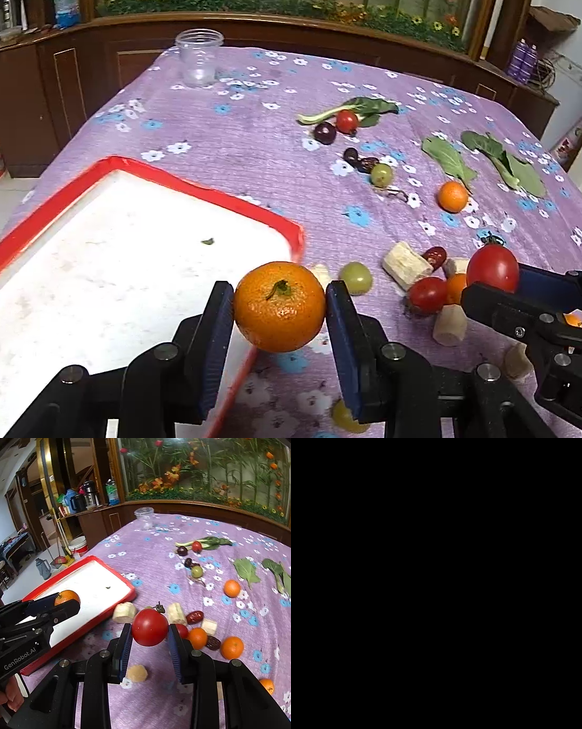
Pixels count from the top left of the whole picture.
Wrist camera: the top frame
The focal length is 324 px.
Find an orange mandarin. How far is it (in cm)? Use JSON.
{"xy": [281, 307], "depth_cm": 10.4}
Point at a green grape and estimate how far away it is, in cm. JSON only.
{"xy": [356, 278], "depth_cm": 23.2}
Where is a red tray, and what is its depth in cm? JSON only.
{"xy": [210, 194], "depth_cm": 26.7}
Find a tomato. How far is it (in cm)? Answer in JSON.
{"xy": [493, 267], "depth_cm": 12.7}
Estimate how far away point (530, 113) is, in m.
1.274
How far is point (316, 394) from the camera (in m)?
0.178
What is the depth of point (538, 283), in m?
0.125
